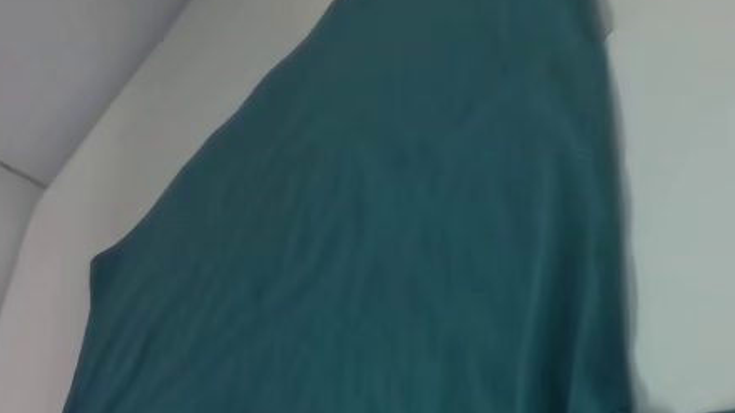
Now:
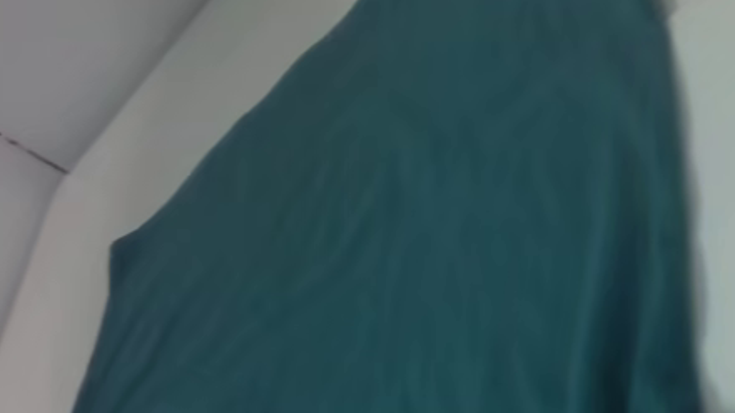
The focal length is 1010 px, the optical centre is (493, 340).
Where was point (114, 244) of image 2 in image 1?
[94, 260]
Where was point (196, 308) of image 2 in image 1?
[174, 321]
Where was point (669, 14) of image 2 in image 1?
[606, 34]
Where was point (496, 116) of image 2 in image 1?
[450, 132]
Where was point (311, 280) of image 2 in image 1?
[282, 291]
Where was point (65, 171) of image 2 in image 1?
[44, 186]
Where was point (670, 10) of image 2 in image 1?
[608, 30]
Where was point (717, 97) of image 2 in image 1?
[646, 115]
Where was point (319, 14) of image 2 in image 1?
[285, 30]
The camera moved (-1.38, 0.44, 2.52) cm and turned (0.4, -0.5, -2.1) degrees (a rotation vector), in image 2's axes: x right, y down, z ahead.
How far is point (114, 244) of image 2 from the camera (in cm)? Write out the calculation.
In image 1: (94, 260)
Lens distortion: small
With the camera's turn undone = (94, 260) rotated by (-0.4, 0.5, 2.1) degrees = (107, 253)
Disparity in y = 253 - 244 = 9 px, too small to triangulate
Estimated depth ≈ 82.6 cm
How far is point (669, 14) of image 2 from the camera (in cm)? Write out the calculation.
In image 1: (606, 34)
Lens distortion: small
With the camera's turn undone = (606, 34) rotated by (-0.4, 0.5, 2.1) degrees = (626, 46)
Disparity in x = 626 - 669 = -43 px
Pixels from centre = 626 - 493 = 133 px
Depth = (focal length · move right - pixels from centre · move ahead) / disparity = (1010 · (-1.38) - 133 · 2.52) / (-43) = (-1393.8 - 335.16) / (-43) = -1728.96 / (-43) = 40.2 cm
